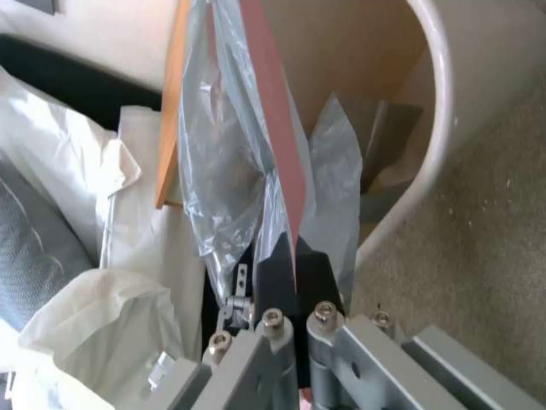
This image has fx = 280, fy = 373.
Checking: how far is the surface at 145,292 from my camera right now? Use a full sentence.
In this image, the depth of the surface at 145,292 is roughly 480 mm.
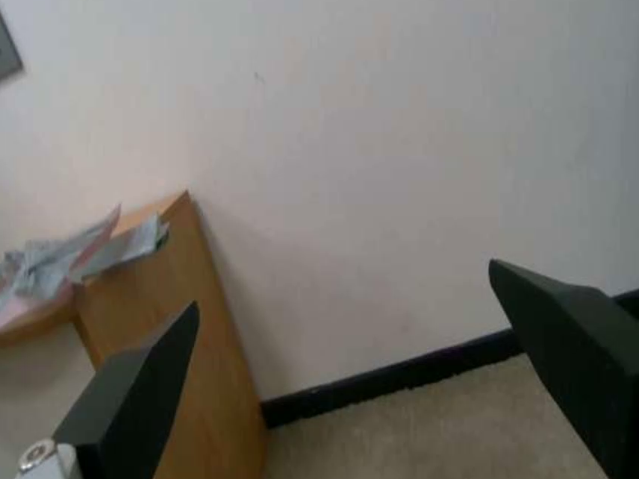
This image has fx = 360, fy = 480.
Checking: how far is the surface at 401,89 from my camera right now? Use a full sentence.
In this image, the depth of the surface at 401,89 is roughly 595 mm.
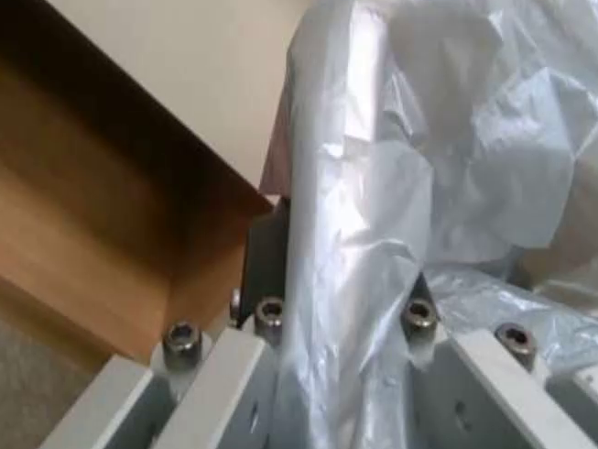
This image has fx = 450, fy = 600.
Checking: how far is the surface at 136,270 from my camera right now? Use a full sentence.
In this image, the depth of the surface at 136,270 is roughly 479 mm.
